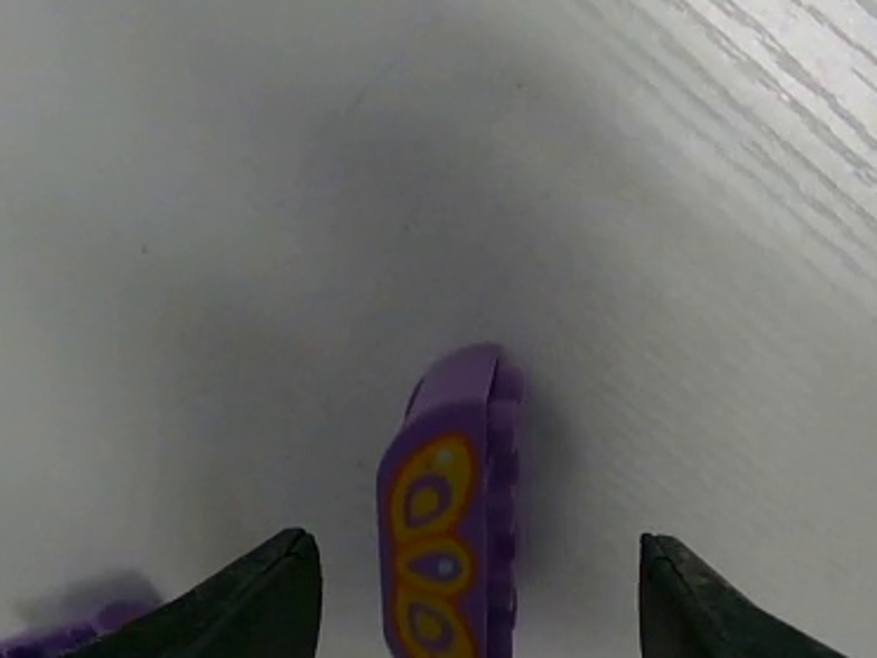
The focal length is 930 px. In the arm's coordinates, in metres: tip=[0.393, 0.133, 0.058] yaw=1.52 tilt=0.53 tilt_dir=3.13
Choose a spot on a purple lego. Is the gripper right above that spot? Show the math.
Purple lego: at (445, 482)
Where the gripper would land: (480, 524)
Error right in the picture ≈ -0.005 m
Error up in the picture ≈ 0.008 m
Picture right, in the arm's axes = (cos(yaw), sin(yaw)) = (cos(1.52), sin(1.52)) = (0.051, 0.999)
Picture up, in the arm's axes = (-sin(yaw), cos(yaw)) = (-0.999, 0.051)
Move = error right × picture right + error up × picture up = -0.005 × (0.051, 0.999) + 0.008 × (-0.999, 0.051) = (-0.008, -0.005) m
Target = tip + move = (0.393, 0.133) + (-0.008, -0.005) = (0.385, 0.128) m
Length of the move = √((-0.008)² + (-0.005)²) = 0.009 m
Lined up (within 0.02 m)? 0.009 < 0.02, so yes
